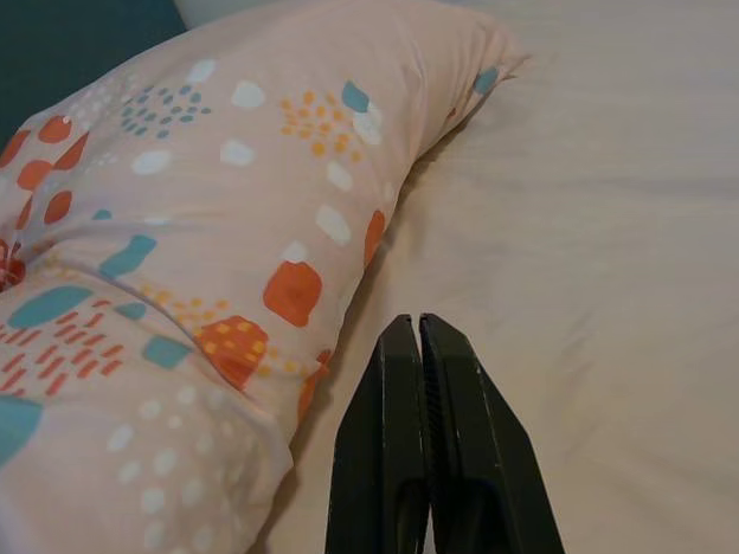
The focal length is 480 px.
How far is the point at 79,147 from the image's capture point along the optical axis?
0.287 m

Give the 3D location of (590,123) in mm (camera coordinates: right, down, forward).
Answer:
(178, -124, 383)

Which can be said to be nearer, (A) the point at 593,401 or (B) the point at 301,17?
(A) the point at 593,401

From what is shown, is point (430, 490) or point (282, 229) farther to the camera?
point (282, 229)

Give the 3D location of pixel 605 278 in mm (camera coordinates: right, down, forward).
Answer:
(129, 1, 261)

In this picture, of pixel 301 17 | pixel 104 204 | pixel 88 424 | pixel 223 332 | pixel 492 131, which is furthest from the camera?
pixel 492 131

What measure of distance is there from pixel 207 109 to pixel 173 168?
0.049 meters

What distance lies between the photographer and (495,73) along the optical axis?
0.459 meters

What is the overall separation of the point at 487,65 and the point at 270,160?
0.273 metres

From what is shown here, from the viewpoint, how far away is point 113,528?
0.443 feet

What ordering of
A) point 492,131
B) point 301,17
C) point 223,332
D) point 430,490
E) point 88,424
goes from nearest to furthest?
point 430,490 < point 88,424 < point 223,332 < point 301,17 < point 492,131

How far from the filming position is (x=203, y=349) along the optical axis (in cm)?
19.2

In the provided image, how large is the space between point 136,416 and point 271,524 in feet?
0.279

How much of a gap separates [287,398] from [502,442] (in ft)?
0.492

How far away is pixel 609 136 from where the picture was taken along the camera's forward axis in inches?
14.35

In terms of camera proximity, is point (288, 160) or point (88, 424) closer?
point (88, 424)

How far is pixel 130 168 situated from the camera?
0.251 metres

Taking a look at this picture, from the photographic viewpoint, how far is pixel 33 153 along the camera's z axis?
1.062ft

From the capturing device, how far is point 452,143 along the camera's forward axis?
1.341ft

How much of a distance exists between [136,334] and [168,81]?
0.184m

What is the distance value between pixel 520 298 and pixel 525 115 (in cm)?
22.2

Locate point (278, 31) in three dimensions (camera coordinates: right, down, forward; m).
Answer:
(-0.064, -0.173, 0.336)

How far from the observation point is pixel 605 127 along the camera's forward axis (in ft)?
1.232
